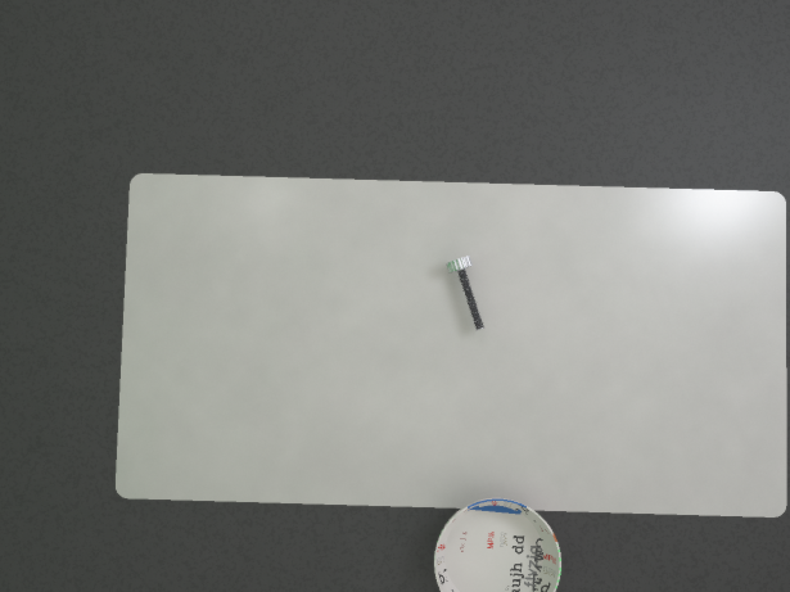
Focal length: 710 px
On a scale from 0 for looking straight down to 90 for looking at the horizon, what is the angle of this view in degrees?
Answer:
2°
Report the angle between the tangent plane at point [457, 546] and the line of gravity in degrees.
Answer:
90°
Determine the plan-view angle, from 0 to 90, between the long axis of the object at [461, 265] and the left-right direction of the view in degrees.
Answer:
72°
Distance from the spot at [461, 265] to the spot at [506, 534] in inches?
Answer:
8.2 inches
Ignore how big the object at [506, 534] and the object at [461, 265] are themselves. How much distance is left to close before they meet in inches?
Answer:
4.9 inches
